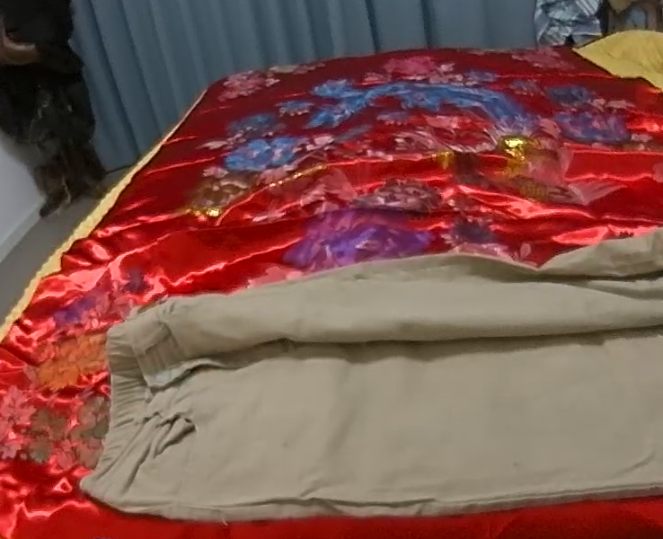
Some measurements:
Judging by depth only, is pixel column 167, row 14 nearer to the viewer than pixel column 15, row 352? Answer yes or no.
=> no
the depth at pixel column 647, row 538? Report lengths in m. Leave out the unit.
=> 0.315
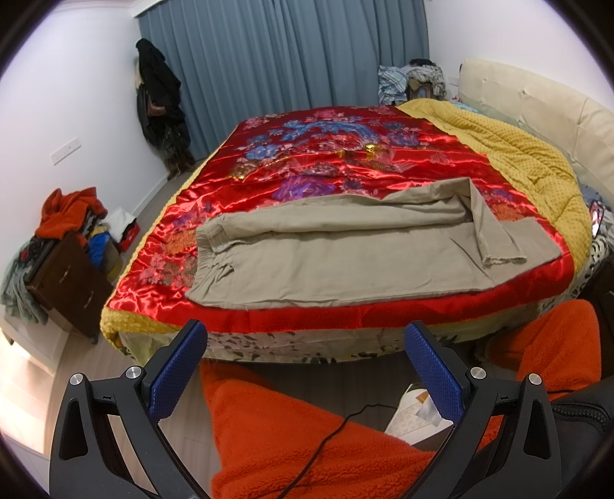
Judging by depth only, is pixel column 196, row 299 nearer to the viewer than pixel column 200, row 409? Answer yes or no.
=> yes
the depth at pixel column 331, row 255? Report lengths in m. Leave out the unit.
=> 0.451
